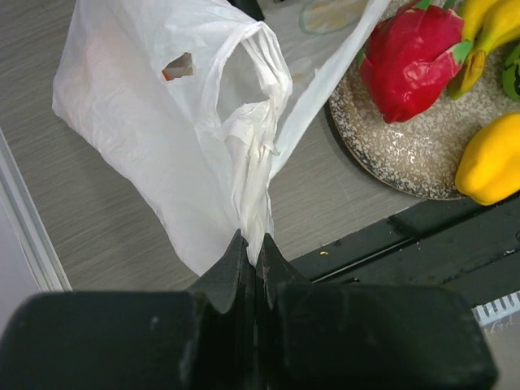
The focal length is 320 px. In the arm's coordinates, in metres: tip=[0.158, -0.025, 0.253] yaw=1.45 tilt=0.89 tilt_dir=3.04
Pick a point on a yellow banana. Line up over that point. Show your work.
Yellow banana: at (500, 26)
Going straight down, the gripper lands at: (261, 213)
Offset right in the image ≈ 0.246 m
Offset up in the image ≈ 0.193 m
Image right, in the arm's axes = (cos(yaw), sin(yaw)) = (cos(1.45), sin(1.45)) = (0.121, 0.993)
Image up, in the arm's axes = (-sin(yaw), cos(yaw)) = (-0.993, 0.121)
Move = offset right * image right + offset up * image up = 0.246 * (0.121, 0.993) + 0.193 * (-0.993, 0.121) = (-0.162, 0.268) m
Target = tip + move = (0.158, -0.025) + (-0.162, 0.268) = (-0.004, 0.243) m
Length of the move = sqrt((-0.162)^2 + 0.268^2) = 0.313 m
Lined up already (within 0.02 m)? 0.313 >= 0.02, so no
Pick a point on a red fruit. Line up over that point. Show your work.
Red fruit: at (414, 52)
Going straight down, the gripper lands at: (261, 213)
Offset right in the image ≈ 0.144 m
Offset up in the image ≈ 0.152 m
Image right, in the arm's axes = (cos(yaw), sin(yaw)) = (cos(1.45), sin(1.45)) = (0.121, 0.993)
Image up, in the arm's axes = (-sin(yaw), cos(yaw)) = (-0.993, 0.121)
Move = offset right * image right + offset up * image up = 0.144 * (0.121, 0.993) + 0.152 * (-0.993, 0.121) = (-0.134, 0.161) m
Target = tip + move = (0.158, -0.025) + (-0.134, 0.161) = (0.024, 0.136) m
Length of the move = sqrt((-0.134)^2 + 0.161^2) = 0.209 m
Lined up already (within 0.02 m)? 0.209 >= 0.02, so no
